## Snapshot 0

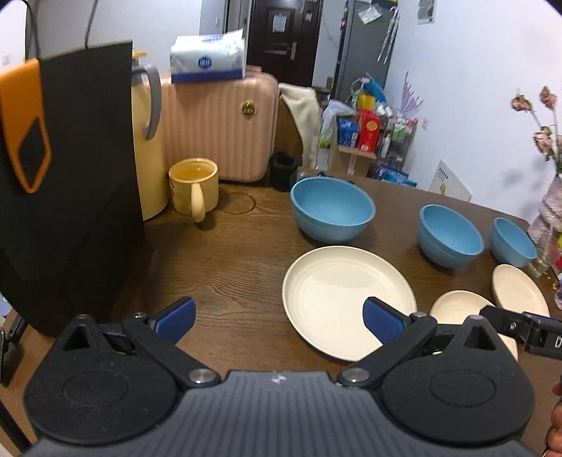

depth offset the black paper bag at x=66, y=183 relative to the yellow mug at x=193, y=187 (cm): -23.2
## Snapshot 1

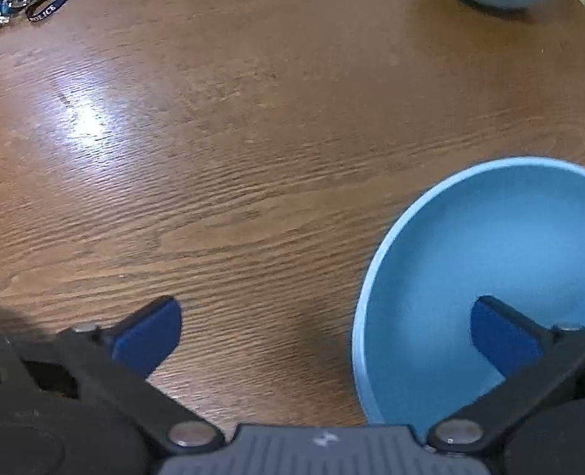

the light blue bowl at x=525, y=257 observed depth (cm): 18.6
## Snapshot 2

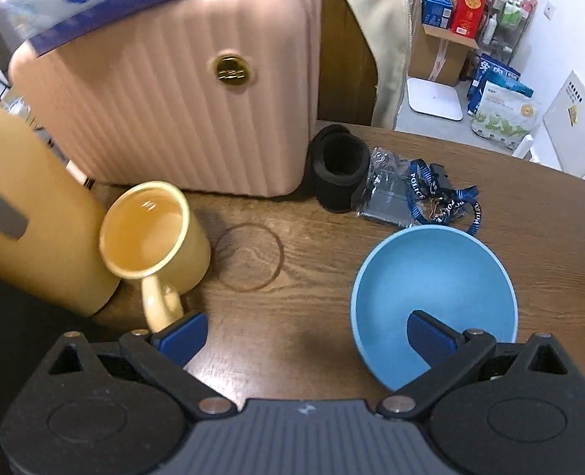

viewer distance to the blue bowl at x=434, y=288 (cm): 28.1
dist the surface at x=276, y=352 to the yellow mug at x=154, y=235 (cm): 17.1
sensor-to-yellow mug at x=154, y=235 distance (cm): 30.8
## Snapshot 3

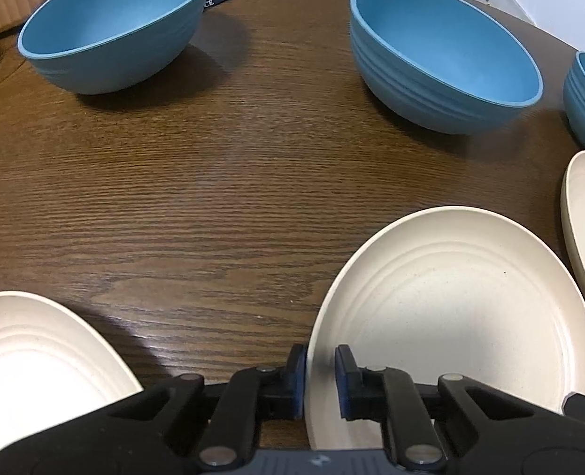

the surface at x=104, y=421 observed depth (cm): 6.3
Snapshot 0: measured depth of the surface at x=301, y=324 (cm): 32.2
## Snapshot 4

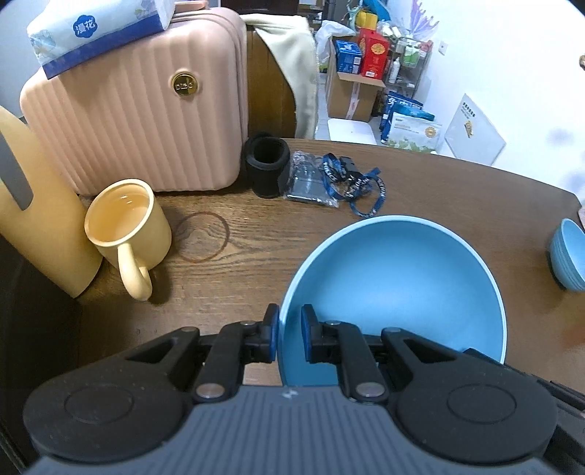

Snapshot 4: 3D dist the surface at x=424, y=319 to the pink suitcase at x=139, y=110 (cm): 33.8
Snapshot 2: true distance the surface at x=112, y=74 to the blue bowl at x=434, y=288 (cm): 34.5
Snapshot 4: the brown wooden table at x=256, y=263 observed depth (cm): 32.8
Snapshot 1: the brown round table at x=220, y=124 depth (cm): 31.1
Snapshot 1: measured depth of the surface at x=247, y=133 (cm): 30.6
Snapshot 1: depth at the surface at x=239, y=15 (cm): 35.8
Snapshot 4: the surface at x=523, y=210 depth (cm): 42.3
